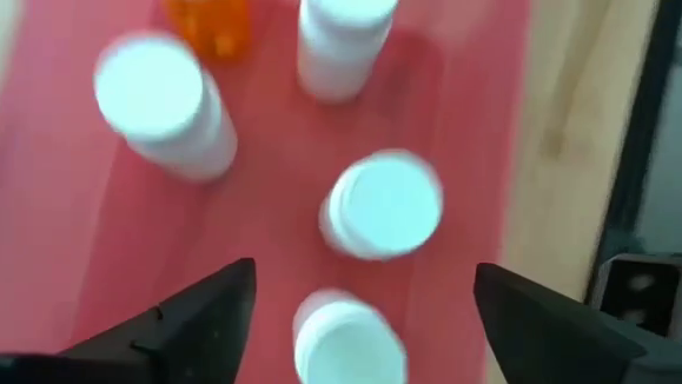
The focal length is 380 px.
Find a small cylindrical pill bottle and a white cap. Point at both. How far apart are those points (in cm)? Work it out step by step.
Small cylindrical pill bottle: at (154, 88), depth ≈ 12.6 cm
White cap: at (351, 359), depth ≈ 12.5 cm
Offset in the image plane ≈ 11.1 cm
Depth offset = 12.6 − 12.5 = 0.1 cm
Distance = √(offset in the image plane² + depth offset²) = √(11.1² + 0.1²) = 11.1 cm
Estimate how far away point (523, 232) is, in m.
0.22
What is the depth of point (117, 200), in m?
0.19
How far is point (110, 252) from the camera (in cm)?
18.9
